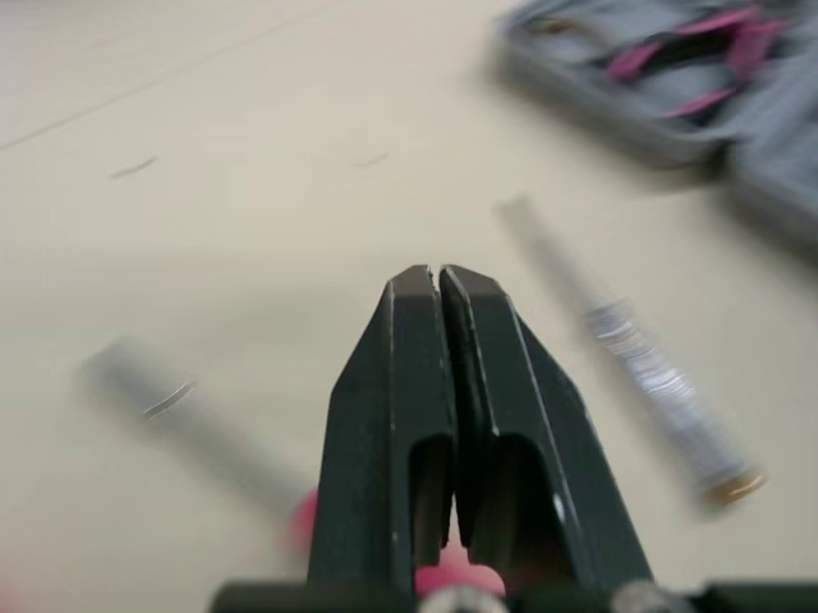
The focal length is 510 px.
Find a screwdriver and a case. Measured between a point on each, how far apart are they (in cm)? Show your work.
Screwdriver: pixel (722, 473), depth ≈ 15.4 cm
Case: pixel (764, 128), depth ≈ 22.2 cm
Difference across the image ≈ 14.5 cm
Depth difference = 22.2 - 15.4 = 6.8 cm
Distance = sqrt(difference across the image^2 + depth difference^2) = sqrt(14.5^2 + 6.8^2) = 16.0 cm
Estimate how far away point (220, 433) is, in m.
0.161
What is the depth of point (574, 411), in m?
0.063
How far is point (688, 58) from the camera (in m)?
0.255
